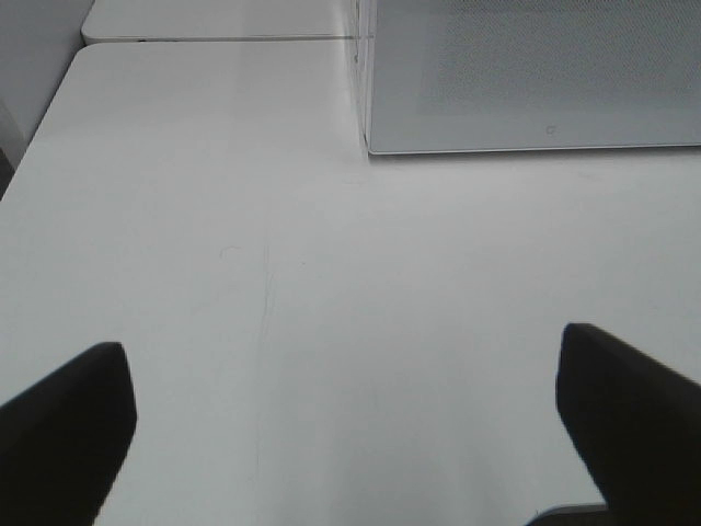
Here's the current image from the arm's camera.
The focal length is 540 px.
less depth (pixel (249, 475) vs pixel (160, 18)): Pixel (249, 475).
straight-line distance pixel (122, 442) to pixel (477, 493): 28.3 cm.
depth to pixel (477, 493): 33.9 cm.
